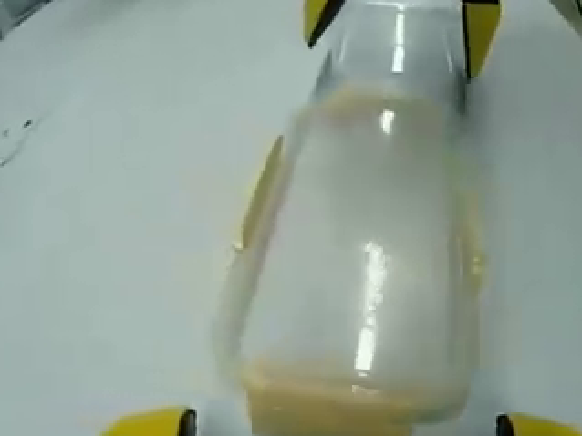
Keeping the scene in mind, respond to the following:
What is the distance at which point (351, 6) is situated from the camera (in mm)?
378

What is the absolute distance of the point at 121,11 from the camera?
51.7 cm

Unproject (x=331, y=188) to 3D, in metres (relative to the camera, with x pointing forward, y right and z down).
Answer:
(0.208, 0.022, -0.016)

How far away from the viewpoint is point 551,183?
0.630ft

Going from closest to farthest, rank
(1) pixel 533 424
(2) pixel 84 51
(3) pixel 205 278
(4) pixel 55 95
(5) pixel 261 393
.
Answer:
(1) pixel 533 424
(5) pixel 261 393
(3) pixel 205 278
(4) pixel 55 95
(2) pixel 84 51

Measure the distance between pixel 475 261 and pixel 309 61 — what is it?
21.6 centimetres

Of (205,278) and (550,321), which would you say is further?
(205,278)

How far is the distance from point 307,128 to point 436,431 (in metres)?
0.19

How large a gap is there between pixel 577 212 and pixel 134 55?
43.1 centimetres

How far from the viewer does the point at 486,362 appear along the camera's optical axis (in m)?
0.14

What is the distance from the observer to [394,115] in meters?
0.24

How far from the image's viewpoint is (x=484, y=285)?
0.525ft

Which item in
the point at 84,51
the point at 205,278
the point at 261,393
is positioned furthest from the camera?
the point at 84,51

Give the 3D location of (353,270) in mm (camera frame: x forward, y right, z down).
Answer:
(175, 28, 24)

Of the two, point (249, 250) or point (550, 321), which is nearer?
point (550, 321)

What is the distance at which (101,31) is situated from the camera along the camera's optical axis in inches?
18.58

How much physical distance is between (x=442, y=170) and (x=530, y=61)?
19.1cm

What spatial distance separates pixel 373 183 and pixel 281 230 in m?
0.06

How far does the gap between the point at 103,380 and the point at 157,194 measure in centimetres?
11.4

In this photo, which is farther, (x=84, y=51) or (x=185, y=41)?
(x=84, y=51)

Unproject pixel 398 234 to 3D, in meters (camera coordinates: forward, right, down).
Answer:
(0.184, 0.053, 0.008)

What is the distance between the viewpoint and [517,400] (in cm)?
12.5

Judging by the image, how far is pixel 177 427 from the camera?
0.302 feet
